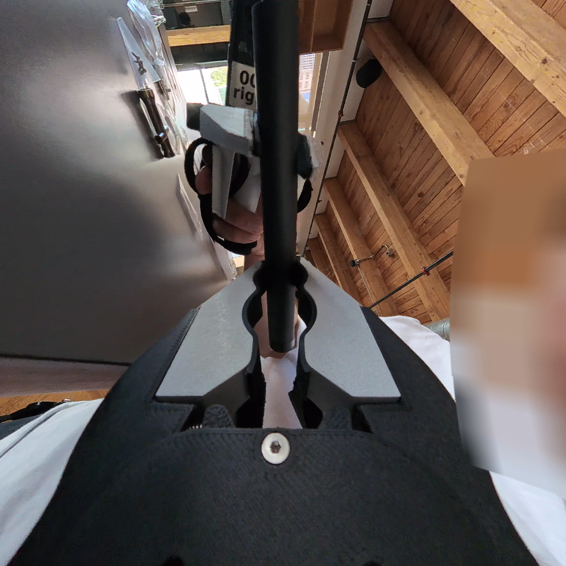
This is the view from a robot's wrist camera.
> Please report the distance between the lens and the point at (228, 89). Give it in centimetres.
It's about 20.0cm away.
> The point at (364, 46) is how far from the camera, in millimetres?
Looks like 2967mm.
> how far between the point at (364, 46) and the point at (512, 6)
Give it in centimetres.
It's about 181.0cm.
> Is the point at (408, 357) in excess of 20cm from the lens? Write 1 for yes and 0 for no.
0
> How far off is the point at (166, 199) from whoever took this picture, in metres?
It's about 0.172m away.
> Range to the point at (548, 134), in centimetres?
It's roughly 172.4cm from the lens.
